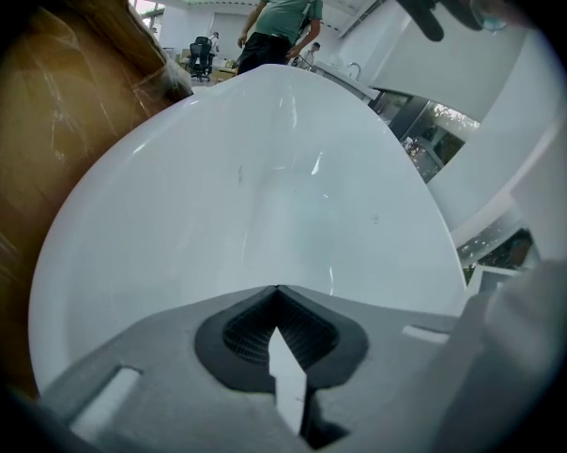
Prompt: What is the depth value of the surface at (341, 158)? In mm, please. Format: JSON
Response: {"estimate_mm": 693}

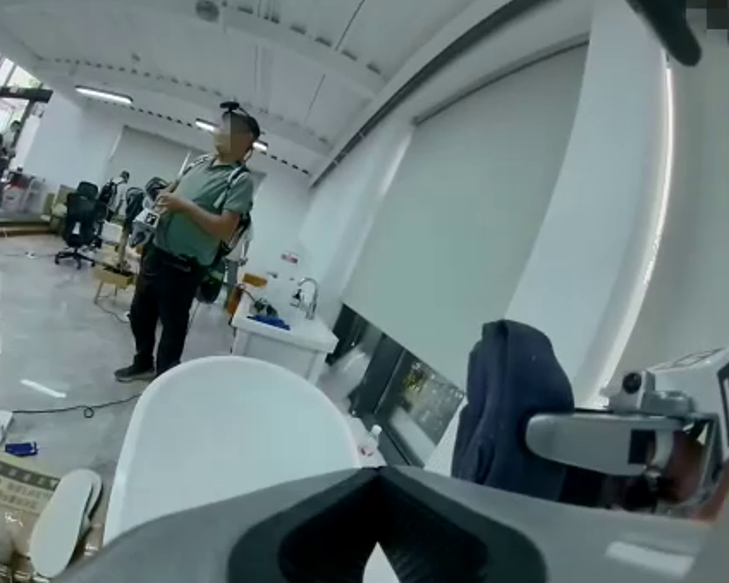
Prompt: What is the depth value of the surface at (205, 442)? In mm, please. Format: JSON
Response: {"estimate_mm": 746}

